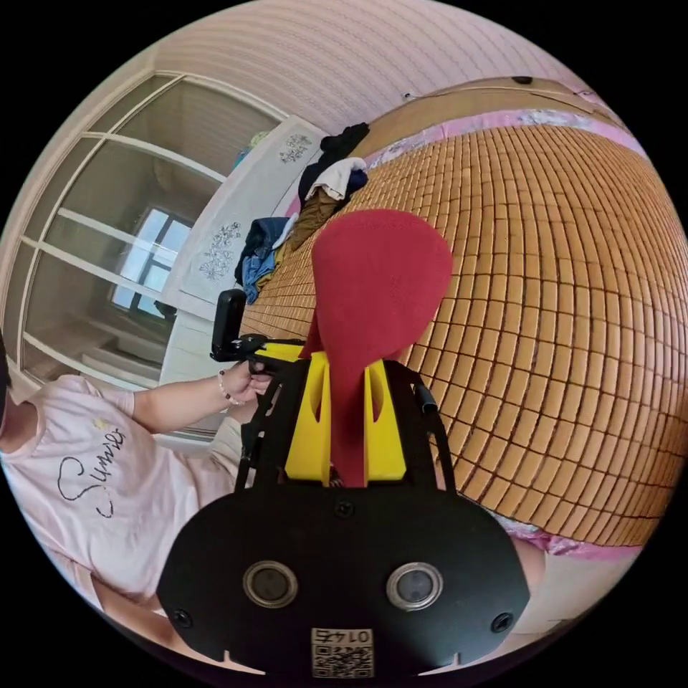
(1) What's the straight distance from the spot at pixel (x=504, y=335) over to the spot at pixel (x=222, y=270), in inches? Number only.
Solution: 54.9
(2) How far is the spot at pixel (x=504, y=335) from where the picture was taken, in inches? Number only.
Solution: 7.8
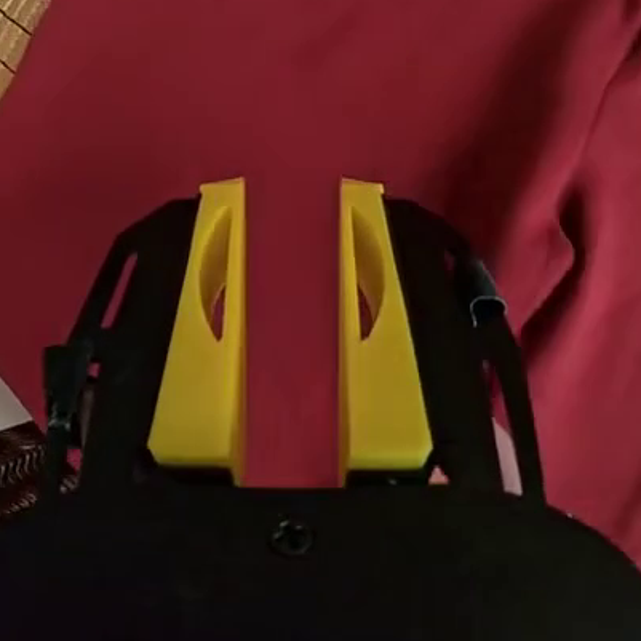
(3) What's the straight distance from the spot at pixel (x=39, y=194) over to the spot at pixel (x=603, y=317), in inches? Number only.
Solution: 15.3
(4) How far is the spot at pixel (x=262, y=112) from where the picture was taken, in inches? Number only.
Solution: 9.9
